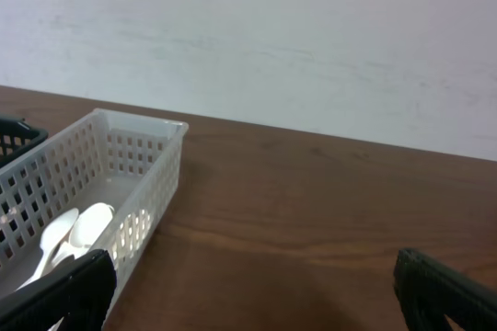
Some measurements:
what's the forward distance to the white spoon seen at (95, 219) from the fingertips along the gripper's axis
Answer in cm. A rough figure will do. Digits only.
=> 18
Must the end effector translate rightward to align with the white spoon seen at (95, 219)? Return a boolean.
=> false
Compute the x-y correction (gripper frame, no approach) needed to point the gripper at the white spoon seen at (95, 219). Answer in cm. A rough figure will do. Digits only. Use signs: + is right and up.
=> -16, -10
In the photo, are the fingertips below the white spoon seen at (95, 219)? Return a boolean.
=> true
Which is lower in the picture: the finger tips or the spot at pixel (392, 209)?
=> the finger tips
